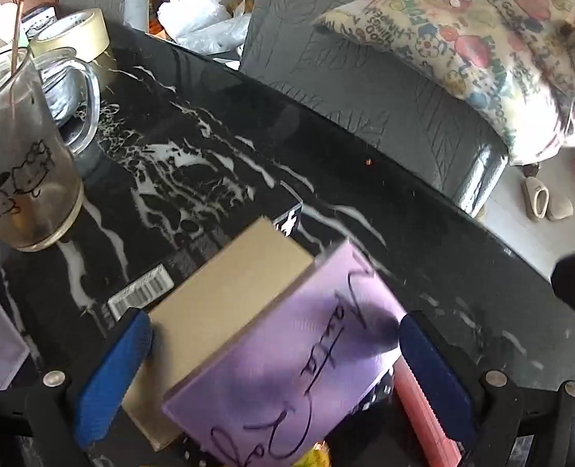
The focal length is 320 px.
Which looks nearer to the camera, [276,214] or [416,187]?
[276,214]

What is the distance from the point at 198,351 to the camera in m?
0.11

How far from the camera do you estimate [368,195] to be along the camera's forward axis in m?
0.20

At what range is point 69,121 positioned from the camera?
226mm

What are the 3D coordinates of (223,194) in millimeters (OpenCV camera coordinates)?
(-40, -24, 194)

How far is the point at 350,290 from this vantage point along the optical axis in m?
0.11

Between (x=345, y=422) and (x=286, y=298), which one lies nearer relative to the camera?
(x=286, y=298)

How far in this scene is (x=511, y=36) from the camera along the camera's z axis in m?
0.19

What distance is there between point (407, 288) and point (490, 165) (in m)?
0.24

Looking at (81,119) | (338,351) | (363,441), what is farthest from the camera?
(81,119)

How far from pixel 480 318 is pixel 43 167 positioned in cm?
26.2

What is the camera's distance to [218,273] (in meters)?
0.13

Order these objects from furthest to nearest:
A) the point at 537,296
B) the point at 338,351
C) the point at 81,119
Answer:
the point at 81,119, the point at 537,296, the point at 338,351

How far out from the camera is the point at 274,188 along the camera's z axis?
0.20 meters

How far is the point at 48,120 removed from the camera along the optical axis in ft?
0.42

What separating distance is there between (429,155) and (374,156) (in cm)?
15.8

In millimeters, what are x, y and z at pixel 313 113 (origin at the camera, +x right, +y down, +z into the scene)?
(21, -95, 240)

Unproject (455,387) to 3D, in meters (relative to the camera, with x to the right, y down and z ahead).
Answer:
(0.045, 0.041, 0.070)

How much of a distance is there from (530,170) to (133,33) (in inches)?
66.65

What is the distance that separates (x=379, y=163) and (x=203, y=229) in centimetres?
12.9

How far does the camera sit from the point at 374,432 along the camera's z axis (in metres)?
0.13

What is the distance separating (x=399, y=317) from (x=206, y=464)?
10.9 cm

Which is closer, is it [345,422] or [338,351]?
[338,351]
